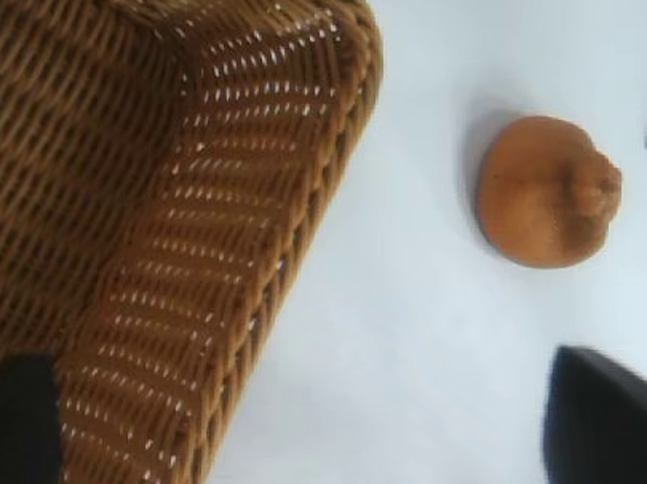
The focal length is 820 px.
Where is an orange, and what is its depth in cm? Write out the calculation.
Location: (545, 190)
Edges: (517, 263), (575, 124)
Apparent size = √((575 − 517)² + (263 − 124)²) = 151 px
Real size ≈ 8.3 cm
Depth = focal length × real size / apparent size = 820 × 8.3 / 151 = 45.1 cm
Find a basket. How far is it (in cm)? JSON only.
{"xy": [270, 194], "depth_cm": 29.9}
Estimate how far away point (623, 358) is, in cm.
56.1
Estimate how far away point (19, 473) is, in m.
0.109
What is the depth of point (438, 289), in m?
0.455
